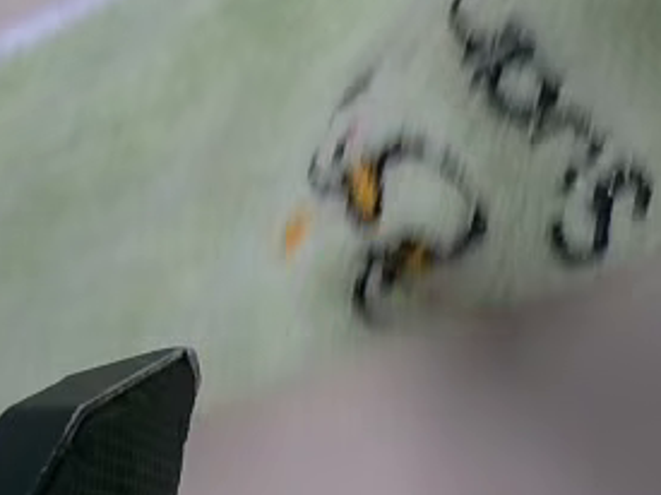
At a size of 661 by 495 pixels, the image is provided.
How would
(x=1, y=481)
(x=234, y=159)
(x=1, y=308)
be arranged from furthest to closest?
(x=1, y=308) > (x=234, y=159) > (x=1, y=481)

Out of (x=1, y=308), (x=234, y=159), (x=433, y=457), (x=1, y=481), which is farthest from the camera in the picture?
(x=1, y=308)

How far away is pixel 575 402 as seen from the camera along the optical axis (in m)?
0.11

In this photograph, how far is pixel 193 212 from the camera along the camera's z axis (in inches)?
7.29

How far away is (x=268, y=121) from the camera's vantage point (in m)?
0.17

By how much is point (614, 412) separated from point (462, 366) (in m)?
0.02

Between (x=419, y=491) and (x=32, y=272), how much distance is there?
14.2 cm

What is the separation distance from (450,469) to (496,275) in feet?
0.08

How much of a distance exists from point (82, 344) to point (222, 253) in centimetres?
5.2

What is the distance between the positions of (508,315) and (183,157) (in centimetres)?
9.7

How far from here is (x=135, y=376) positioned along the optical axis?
8.8 cm

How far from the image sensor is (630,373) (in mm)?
104

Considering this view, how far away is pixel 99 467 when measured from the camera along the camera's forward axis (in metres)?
0.08

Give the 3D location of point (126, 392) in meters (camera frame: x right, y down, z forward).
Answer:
(-0.018, 0.013, 0.084)

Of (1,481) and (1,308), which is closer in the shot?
(1,481)

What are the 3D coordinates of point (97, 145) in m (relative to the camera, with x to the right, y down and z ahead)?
(-0.052, -0.023, 0.222)

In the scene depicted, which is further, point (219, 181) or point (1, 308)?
point (1, 308)

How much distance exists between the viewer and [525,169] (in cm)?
11.2

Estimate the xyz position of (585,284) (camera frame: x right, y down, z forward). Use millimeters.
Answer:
(30, 4, 109)

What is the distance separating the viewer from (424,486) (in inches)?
4.71

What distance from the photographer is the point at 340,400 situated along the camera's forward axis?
5.10 inches

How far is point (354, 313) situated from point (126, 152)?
9.7 cm
